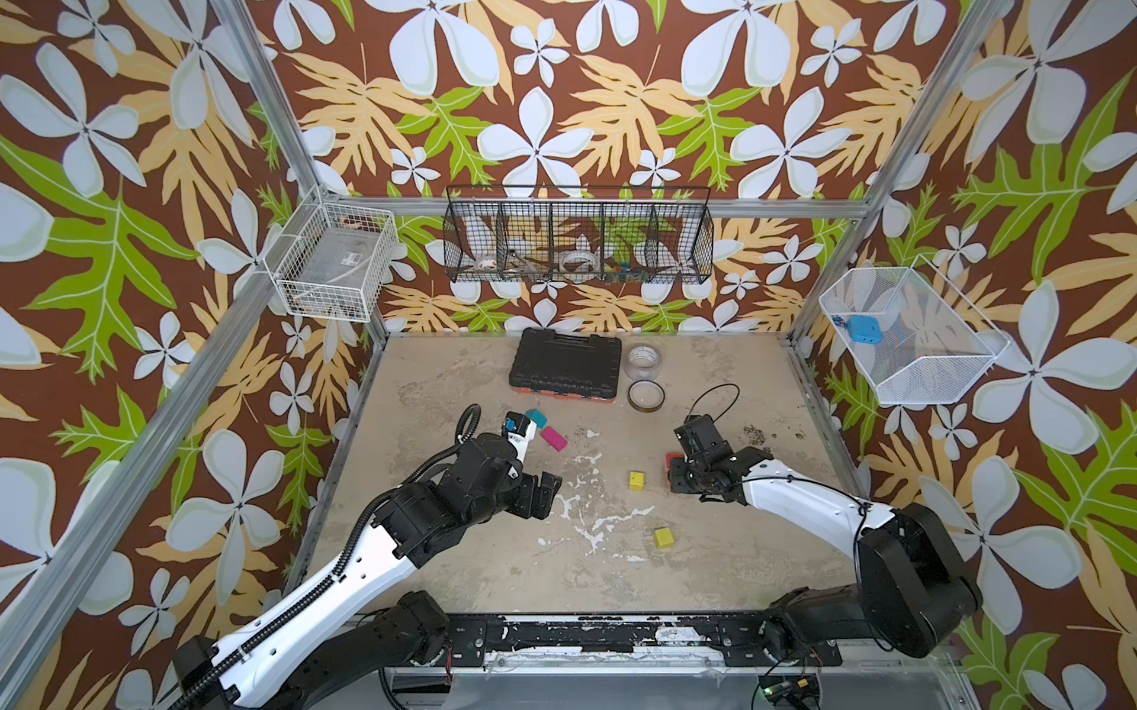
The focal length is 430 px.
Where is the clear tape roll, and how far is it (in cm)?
(642, 361), 116.5 cm
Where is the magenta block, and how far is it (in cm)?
(556, 441), 101.0 cm
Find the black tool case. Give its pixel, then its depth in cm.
(545, 361), 111.0 cm
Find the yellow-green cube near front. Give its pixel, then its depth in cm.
(664, 538), 85.0 cm
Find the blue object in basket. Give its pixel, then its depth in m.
(866, 329), 0.872 m
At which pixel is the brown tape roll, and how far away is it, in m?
(639, 409), 1.070 m
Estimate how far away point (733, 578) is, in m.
0.83
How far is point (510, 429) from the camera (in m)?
0.63
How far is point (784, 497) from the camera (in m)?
0.56
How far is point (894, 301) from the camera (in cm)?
88.8
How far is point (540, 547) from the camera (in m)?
0.86
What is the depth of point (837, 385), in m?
1.09
